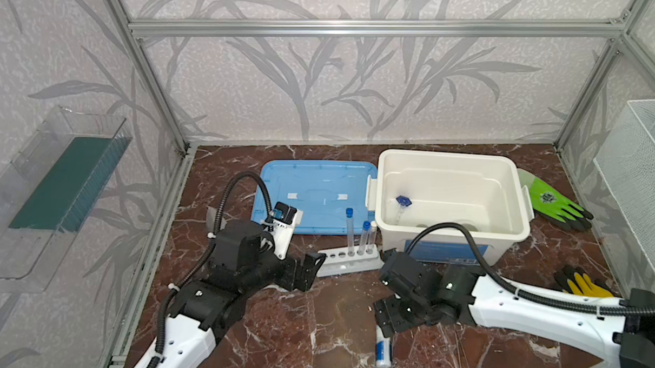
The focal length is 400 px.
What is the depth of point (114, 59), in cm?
95.3
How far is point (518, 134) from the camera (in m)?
1.283
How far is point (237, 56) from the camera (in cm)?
105.8
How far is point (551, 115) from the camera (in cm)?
122.2
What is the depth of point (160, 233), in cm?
107.3
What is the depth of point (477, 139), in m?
1.307
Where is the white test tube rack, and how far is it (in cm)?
(347, 260), 94.7 cm
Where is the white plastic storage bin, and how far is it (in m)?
(411, 191), 1.087 m
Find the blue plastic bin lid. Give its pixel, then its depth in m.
(324, 191), 1.120 m
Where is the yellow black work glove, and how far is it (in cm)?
(571, 279), 92.9 cm
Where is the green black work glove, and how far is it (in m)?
(546, 200), 1.094 m
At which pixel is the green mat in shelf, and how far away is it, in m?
(79, 176), 0.672 m
